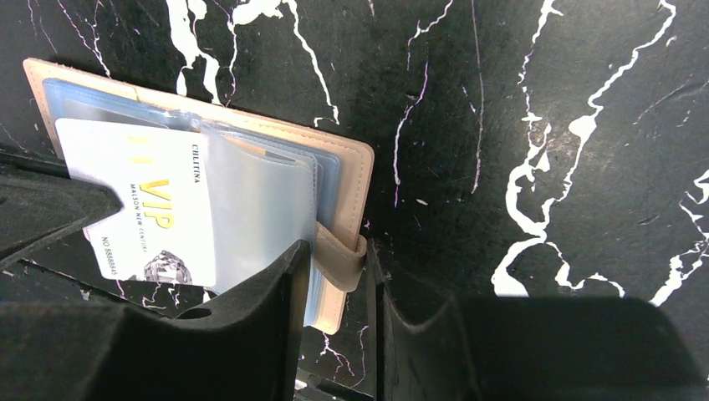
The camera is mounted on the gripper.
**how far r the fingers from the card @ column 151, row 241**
9.0 centimetres

